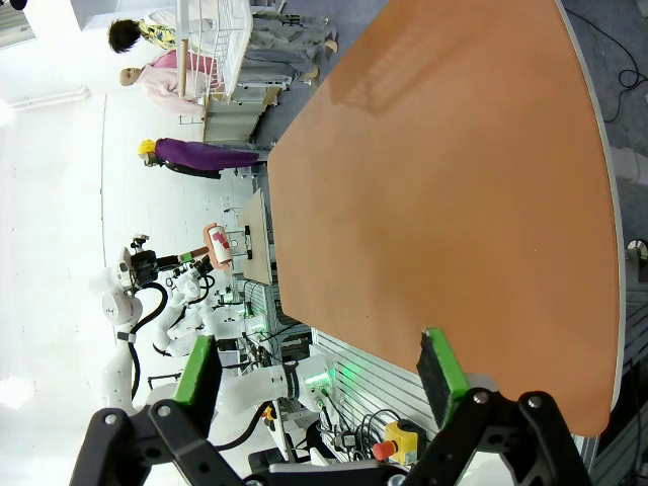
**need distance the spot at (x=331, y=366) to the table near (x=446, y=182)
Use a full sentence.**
Measured point to point, the spot at (x=331, y=366) and the table near (x=446, y=182) are 2.8 feet apart.

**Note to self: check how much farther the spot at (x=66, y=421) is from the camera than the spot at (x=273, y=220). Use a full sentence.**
The depth of the spot at (x=66, y=421) minus the depth of the spot at (x=273, y=220) comes out to 7.2 feet.

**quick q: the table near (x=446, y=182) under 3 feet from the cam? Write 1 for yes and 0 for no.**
1

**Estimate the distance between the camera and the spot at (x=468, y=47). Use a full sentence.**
The picture puts the spot at (x=468, y=47) at a depth of 1.3 feet.

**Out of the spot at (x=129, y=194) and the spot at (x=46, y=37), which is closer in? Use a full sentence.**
In the comparison between the spot at (x=129, y=194) and the spot at (x=46, y=37), the closer to the camera is the spot at (x=46, y=37).

